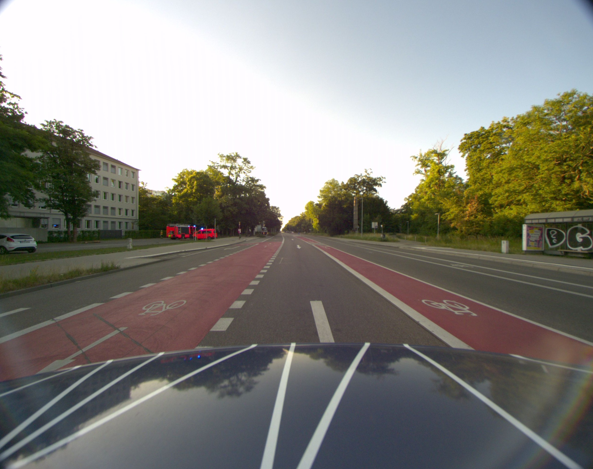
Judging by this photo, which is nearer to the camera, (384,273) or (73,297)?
(73,297)

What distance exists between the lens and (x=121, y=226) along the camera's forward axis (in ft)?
170

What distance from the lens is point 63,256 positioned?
47.2 feet

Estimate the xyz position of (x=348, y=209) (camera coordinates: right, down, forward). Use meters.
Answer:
(15.89, -7.62, 67.42)

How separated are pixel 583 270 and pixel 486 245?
10940 millimetres

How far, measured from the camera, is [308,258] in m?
13.3

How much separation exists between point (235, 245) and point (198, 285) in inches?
791

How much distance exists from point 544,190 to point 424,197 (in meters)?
30.4

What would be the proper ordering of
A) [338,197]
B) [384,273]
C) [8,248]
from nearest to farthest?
[384,273], [8,248], [338,197]

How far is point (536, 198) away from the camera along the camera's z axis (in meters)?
23.7

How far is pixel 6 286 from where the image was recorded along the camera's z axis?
240 inches

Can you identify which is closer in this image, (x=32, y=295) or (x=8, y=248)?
(x=32, y=295)

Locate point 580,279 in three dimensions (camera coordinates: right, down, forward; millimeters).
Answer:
(11054, 1741, 8713)

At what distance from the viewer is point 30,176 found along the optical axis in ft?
53.0

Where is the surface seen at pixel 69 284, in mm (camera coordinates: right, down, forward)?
(-7599, 1660, 7238)

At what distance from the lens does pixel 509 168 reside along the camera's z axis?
25680 mm

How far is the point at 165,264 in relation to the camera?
1193 centimetres

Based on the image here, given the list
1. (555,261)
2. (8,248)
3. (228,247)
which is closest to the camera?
(555,261)

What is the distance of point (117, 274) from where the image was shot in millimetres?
9249

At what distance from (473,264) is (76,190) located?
42.7 meters

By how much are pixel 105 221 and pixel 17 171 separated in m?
41.8

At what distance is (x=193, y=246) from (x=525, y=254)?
1109 inches

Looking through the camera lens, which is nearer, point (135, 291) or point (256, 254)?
point (135, 291)
